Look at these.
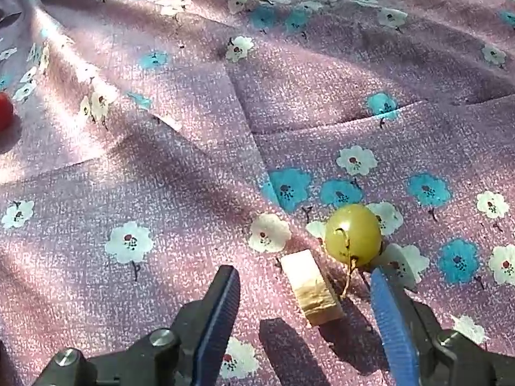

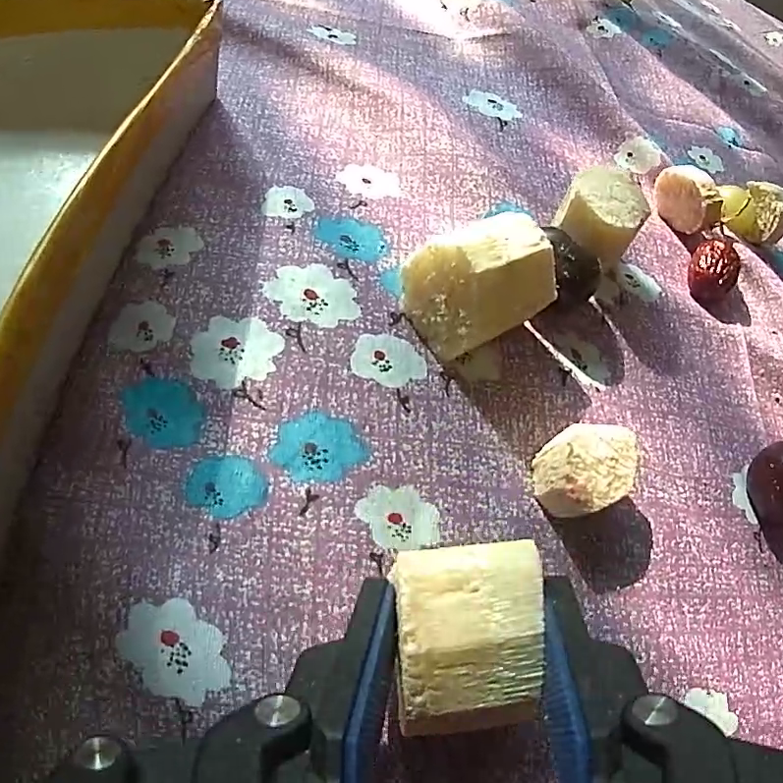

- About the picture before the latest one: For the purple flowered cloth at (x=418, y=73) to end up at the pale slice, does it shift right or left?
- Left.
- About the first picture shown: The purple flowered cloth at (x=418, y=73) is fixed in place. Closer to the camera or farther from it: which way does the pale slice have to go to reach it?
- Farther.
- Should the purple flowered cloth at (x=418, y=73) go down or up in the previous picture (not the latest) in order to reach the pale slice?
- Down.
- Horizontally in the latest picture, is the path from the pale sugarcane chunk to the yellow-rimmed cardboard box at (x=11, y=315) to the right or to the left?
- Left.
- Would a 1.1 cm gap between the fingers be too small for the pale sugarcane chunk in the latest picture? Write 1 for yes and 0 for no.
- 1
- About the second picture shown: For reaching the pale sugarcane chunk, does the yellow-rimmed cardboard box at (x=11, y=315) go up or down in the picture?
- Down.
